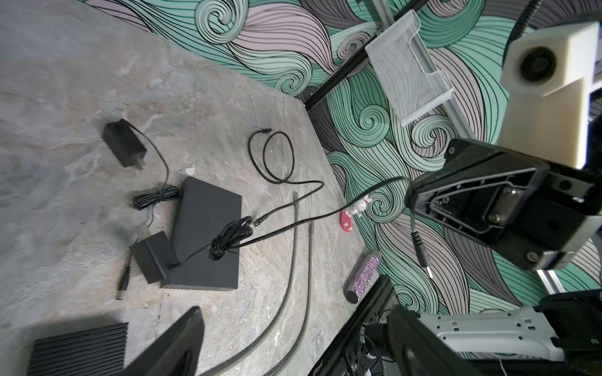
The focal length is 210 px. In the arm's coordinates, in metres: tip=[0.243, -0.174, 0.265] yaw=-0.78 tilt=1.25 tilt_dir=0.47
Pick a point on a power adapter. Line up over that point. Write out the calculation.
Power adapter: at (126, 146)
Spot straight below the gripper: (141, 349)
Offset right in the picture: about -0.108 m
Offset up in the picture: about 0.212 m
Picture right, in the arm's axes = (cos(yaw), sin(yaw)) = (cos(-0.78), sin(-0.78)) = (0.711, -0.703)
Picture up, in the arm's axes = (-sin(yaw), cos(yaw)) = (0.703, 0.711)
Move = offset right * picture right + offset up * picture up = -0.108 * (0.711, -0.703) + 0.212 * (0.703, 0.711) = (0.072, 0.227) m
Goal = tip + move = (0.243, -0.174) + (0.072, 0.227) = (0.315, 0.053) m
Length of the move = sqrt(0.072^2 + 0.227^2) = 0.238 m
Already lined up (within 0.02 m)? 0.238 >= 0.02, so no
